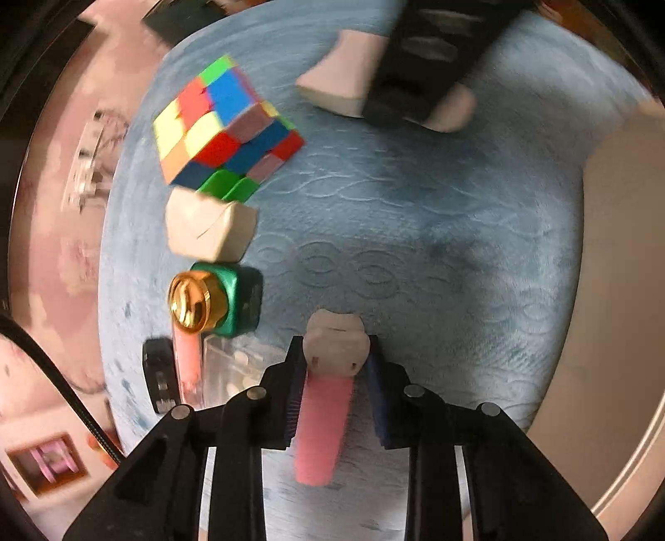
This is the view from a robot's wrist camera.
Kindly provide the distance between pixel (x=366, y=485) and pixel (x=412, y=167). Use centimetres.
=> 19.7
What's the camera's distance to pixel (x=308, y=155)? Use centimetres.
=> 13.1
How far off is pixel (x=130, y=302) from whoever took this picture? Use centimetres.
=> 18.7
